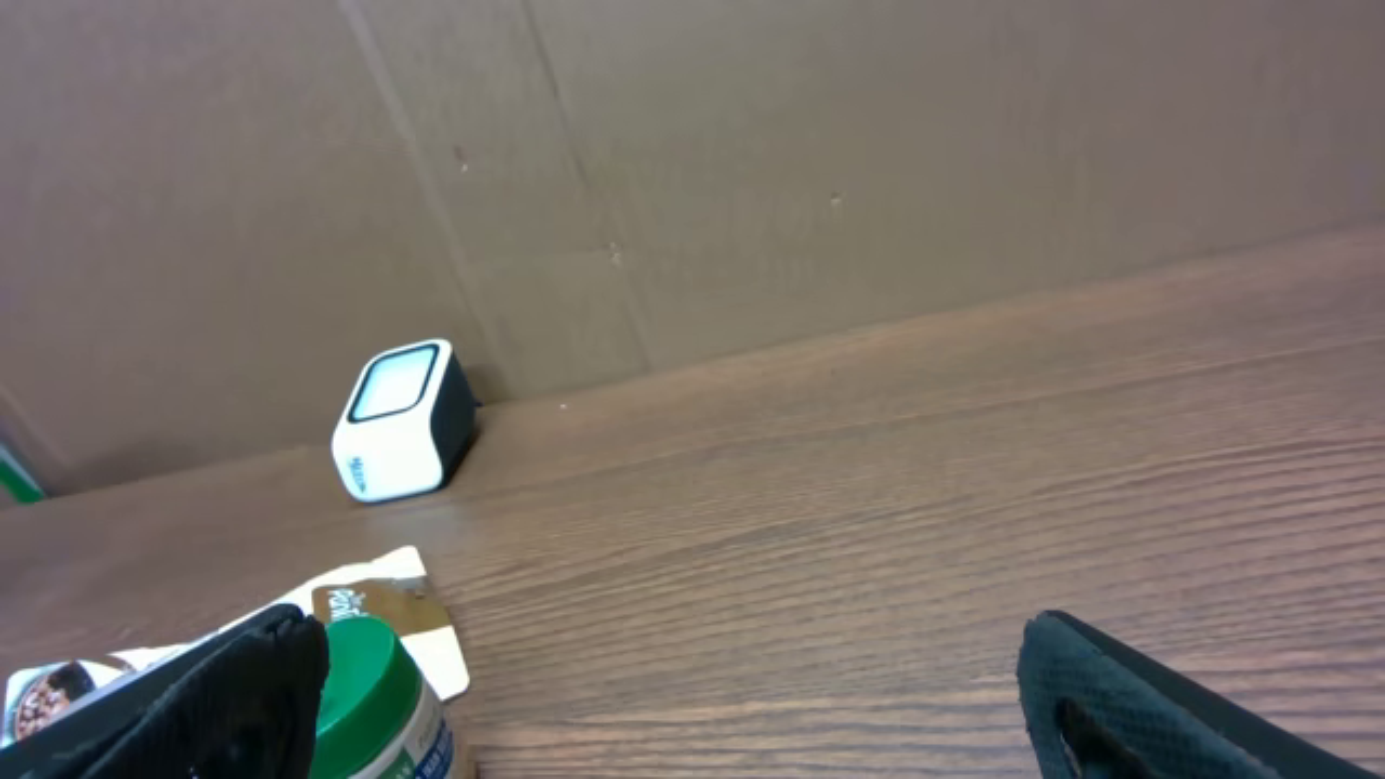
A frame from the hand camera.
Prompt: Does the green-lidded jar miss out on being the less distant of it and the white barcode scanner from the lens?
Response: No.

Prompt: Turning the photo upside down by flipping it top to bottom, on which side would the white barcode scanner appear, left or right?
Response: Left.

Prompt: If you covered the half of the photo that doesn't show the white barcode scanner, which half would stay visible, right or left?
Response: Left.

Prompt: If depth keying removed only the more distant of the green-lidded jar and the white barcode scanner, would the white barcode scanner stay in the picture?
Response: No.

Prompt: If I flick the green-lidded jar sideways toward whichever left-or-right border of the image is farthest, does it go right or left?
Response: Right.

